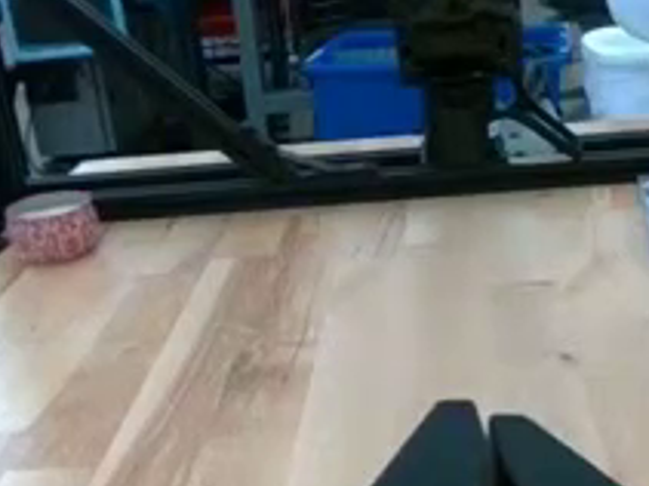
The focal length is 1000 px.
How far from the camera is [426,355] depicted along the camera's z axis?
20.25 inches

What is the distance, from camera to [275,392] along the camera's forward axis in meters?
0.498

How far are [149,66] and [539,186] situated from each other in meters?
0.301

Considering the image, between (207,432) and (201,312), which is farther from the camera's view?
(201,312)

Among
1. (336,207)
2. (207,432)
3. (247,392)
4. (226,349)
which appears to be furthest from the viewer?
(336,207)

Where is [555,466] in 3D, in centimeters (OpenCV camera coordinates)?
(2.1, 2.0, 8.8)

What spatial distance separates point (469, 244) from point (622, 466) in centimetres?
26.7

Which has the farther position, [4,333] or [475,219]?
[475,219]

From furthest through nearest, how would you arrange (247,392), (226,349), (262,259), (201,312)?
1. (262,259)
2. (201,312)
3. (226,349)
4. (247,392)

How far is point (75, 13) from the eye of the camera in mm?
736

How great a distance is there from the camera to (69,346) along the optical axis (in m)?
0.579

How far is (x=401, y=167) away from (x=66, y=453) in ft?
1.363

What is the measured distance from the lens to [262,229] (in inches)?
28.46

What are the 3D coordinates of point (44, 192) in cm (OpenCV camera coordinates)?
(-22.2, -4.0, 81.6)

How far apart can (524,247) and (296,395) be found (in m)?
0.214

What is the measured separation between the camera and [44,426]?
493 millimetres

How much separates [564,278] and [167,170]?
37.8 centimetres

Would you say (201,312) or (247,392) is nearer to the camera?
(247,392)

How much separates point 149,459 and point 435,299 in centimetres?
20.2

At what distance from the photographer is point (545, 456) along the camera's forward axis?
0.293 ft

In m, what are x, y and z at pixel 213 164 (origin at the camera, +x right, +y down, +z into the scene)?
(-0.090, -0.064, 0.836)

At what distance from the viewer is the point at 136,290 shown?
643mm

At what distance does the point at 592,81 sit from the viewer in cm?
197.8
